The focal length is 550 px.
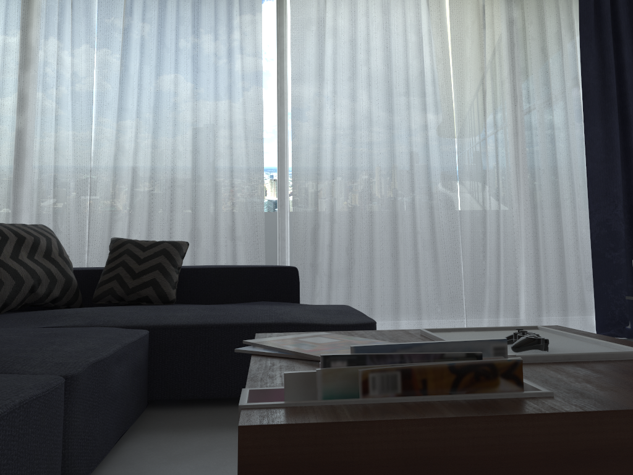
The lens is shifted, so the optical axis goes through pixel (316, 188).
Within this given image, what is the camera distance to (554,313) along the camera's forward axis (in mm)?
3607

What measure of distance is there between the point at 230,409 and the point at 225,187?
72.7 inches

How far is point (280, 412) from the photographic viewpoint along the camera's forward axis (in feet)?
2.12

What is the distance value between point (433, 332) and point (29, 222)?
301cm

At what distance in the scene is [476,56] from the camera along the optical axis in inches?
149

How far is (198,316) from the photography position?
2117 mm

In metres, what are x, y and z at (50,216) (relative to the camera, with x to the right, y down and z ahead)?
(-1.69, 0.18, 3.48)

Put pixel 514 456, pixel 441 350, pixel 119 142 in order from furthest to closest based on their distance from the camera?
1. pixel 119 142
2. pixel 441 350
3. pixel 514 456

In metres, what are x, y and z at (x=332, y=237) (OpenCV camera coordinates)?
(0.11, 0.31, 3.52)

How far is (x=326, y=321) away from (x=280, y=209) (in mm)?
1636

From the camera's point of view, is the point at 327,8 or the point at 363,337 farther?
the point at 327,8

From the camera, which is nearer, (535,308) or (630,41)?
(535,308)

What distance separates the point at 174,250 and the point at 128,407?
4.07 ft

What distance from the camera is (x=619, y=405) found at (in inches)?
25.8

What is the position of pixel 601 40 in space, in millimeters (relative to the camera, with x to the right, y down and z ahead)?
(2024, -1054, 3883)

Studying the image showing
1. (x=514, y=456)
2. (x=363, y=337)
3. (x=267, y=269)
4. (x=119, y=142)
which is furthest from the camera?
(x=119, y=142)

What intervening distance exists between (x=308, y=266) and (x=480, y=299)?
44.9 inches

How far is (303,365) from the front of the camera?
0.94 meters

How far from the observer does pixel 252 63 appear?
12.2 ft

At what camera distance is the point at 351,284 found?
348 centimetres

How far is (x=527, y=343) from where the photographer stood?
1.01 metres

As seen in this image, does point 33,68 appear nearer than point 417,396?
No

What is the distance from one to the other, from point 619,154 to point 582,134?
0.92 ft
